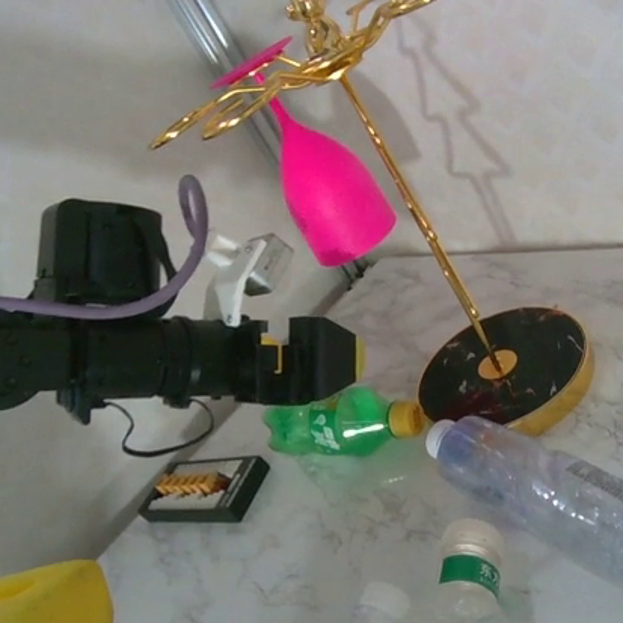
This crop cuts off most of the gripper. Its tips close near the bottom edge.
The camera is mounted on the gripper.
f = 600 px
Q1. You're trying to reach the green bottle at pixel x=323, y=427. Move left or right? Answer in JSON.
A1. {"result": "left"}

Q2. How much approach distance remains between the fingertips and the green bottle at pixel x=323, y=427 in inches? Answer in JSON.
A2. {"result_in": 14.6}

